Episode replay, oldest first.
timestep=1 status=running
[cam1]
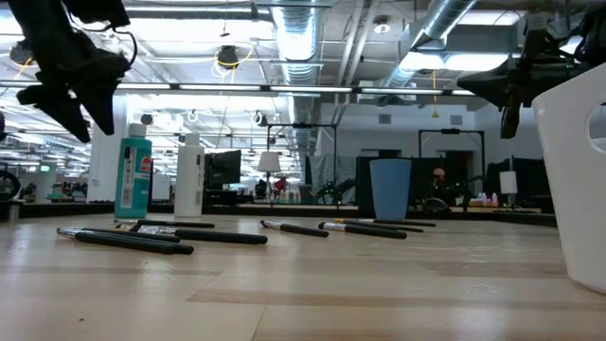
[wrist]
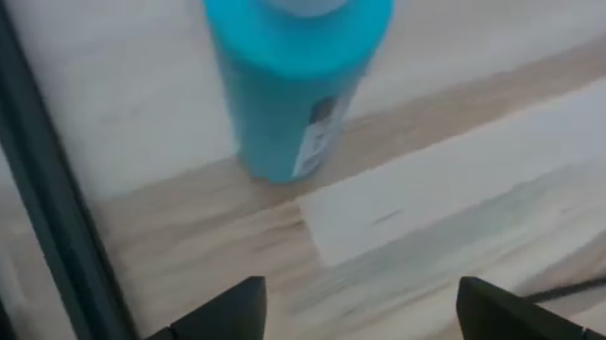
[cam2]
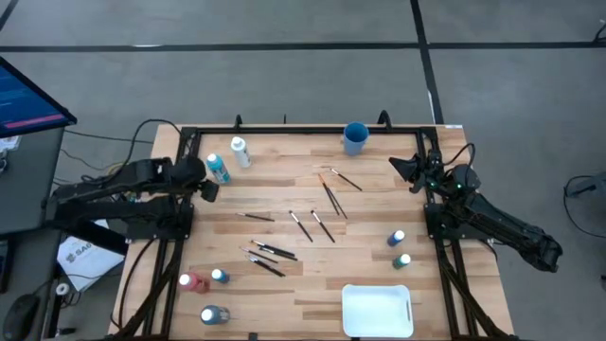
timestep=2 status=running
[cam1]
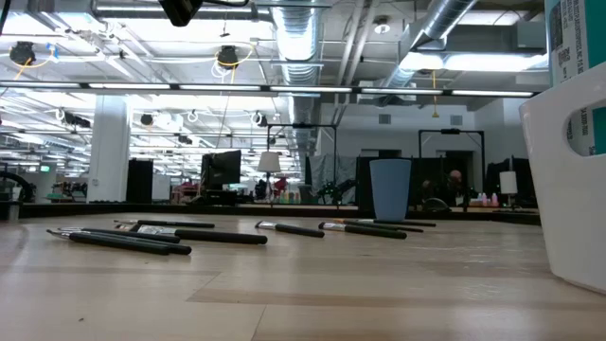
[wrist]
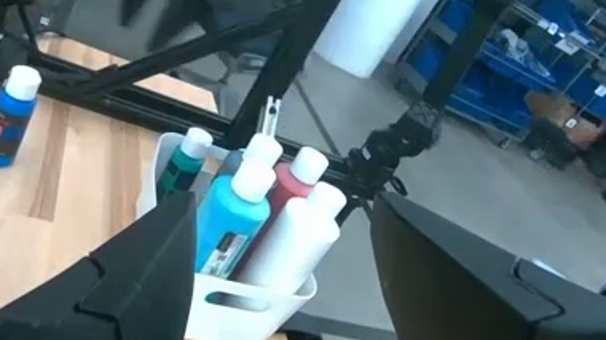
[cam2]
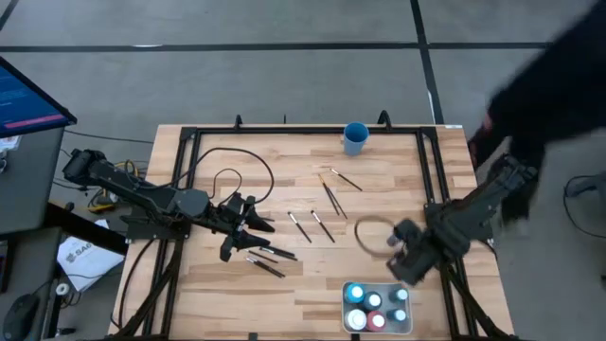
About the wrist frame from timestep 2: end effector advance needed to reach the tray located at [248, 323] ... 25.6 centimetres
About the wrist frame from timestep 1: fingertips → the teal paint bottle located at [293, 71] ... 6.1 centimetres
